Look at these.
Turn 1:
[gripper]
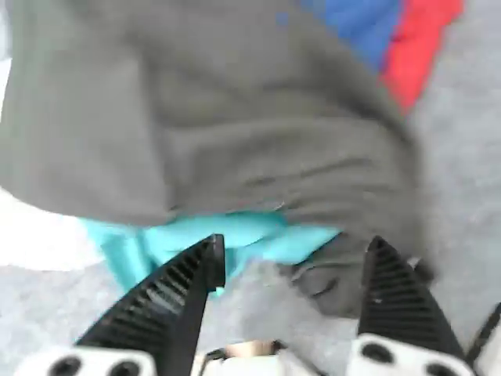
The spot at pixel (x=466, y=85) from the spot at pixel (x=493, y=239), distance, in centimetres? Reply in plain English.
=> My estimate is 11.4 cm.
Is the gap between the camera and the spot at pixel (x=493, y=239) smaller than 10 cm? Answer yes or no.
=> No
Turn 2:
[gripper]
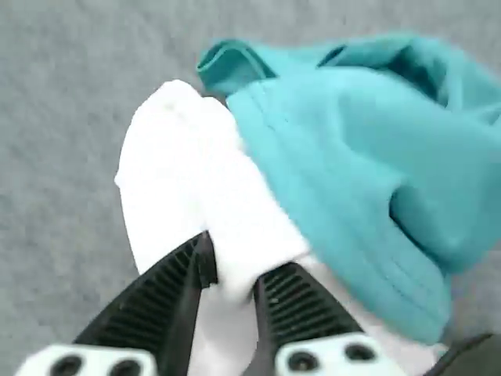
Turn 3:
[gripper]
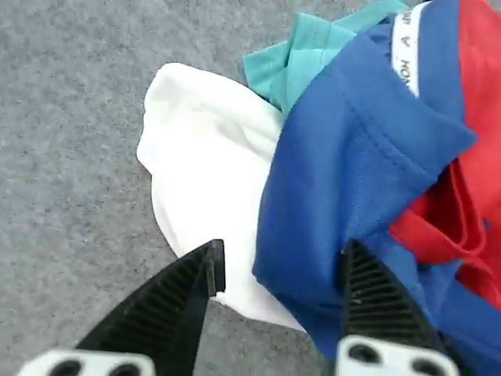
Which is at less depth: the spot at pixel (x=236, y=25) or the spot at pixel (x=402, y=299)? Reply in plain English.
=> Looks like the spot at pixel (x=402, y=299).
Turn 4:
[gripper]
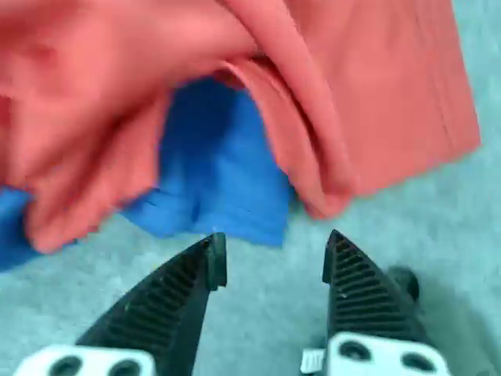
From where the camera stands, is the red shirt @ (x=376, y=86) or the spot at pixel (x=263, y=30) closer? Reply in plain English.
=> The spot at pixel (x=263, y=30) sits closer.
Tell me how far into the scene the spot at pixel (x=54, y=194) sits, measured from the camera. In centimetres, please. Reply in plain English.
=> Estimated at 12.6 cm.
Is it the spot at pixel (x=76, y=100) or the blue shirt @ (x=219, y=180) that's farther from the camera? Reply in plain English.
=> The blue shirt @ (x=219, y=180), it's more distant.
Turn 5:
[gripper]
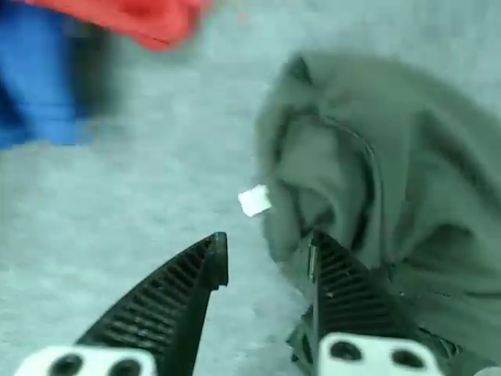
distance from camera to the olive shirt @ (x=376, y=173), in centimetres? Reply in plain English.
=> Estimated at 16.9 cm.
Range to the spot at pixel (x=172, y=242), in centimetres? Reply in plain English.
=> Approximately 21.9 cm.
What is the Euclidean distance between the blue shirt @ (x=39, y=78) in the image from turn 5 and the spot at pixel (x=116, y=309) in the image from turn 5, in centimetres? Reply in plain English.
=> About 12.2 cm.
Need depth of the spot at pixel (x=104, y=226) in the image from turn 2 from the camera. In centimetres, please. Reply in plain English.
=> Close to 20.5 cm.
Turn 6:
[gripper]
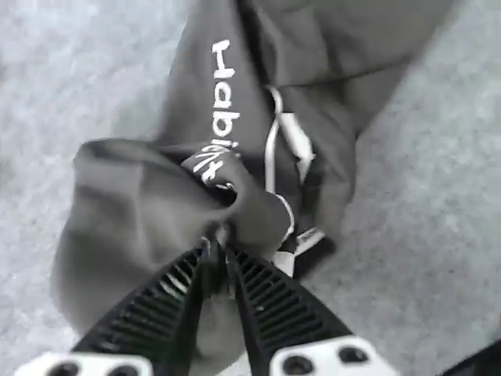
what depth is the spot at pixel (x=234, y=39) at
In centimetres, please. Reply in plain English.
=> Estimated at 16.8 cm.
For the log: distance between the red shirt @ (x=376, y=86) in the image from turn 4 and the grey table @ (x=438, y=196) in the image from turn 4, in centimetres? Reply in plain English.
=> Roughly 7.4 cm in a straight line.
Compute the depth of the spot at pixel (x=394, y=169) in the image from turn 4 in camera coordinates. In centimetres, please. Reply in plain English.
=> The spot at pixel (x=394, y=169) in the image from turn 4 sits about 19.7 cm away.
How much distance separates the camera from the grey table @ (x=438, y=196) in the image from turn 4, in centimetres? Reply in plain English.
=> It's roughly 20.5 cm from the lens.
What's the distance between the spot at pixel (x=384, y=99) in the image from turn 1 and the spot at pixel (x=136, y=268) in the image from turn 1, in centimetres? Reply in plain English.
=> It's about 19.9 cm.
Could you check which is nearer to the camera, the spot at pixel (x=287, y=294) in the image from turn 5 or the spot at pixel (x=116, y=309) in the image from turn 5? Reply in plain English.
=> The spot at pixel (x=116, y=309) in the image from turn 5, I think.
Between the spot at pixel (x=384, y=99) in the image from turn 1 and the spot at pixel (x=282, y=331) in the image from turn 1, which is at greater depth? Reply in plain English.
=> Farther: the spot at pixel (x=282, y=331) in the image from turn 1
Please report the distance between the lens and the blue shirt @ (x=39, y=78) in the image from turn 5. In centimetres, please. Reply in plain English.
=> Around 16.2 cm.
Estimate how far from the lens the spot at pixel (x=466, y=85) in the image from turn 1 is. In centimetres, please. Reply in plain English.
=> Somewhere near 22.9 cm.
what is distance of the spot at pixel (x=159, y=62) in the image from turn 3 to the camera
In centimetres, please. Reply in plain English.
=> Approximately 22.4 cm.
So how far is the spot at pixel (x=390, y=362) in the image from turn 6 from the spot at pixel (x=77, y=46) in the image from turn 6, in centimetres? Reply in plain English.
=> Just about 27.0 cm.
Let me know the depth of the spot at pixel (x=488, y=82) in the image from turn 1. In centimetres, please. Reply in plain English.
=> It's about 22.9 cm away.
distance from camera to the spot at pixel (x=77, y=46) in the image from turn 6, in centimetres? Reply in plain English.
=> It's 21.0 cm away.
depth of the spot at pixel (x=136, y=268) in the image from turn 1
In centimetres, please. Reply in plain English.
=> I'd say 25.0 cm.
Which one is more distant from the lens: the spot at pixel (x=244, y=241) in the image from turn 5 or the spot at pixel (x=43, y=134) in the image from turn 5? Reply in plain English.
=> It would be the spot at pixel (x=244, y=241) in the image from turn 5.
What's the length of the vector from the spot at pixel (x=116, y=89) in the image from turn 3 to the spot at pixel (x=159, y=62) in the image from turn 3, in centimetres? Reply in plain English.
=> I'd say 3.2 cm.
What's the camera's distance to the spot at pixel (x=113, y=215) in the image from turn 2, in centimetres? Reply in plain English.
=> The spot at pixel (x=113, y=215) in the image from turn 2 sits about 20.6 cm away.
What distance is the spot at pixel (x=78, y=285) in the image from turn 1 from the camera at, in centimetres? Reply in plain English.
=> Somewhere near 26.5 cm.
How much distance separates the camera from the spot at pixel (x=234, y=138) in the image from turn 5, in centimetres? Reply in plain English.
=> It's 19.8 cm away.
